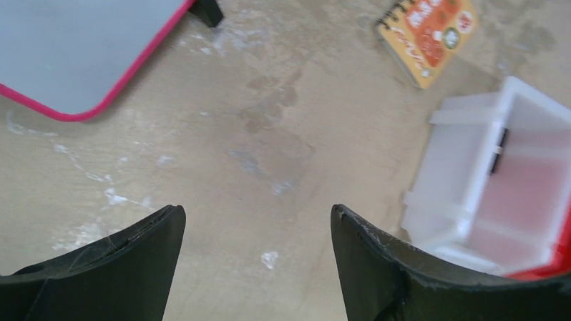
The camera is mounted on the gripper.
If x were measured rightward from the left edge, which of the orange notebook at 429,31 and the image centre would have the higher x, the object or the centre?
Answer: the object
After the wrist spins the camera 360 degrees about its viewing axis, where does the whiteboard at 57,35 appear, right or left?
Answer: left
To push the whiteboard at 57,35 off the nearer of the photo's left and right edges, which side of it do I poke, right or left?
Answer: right
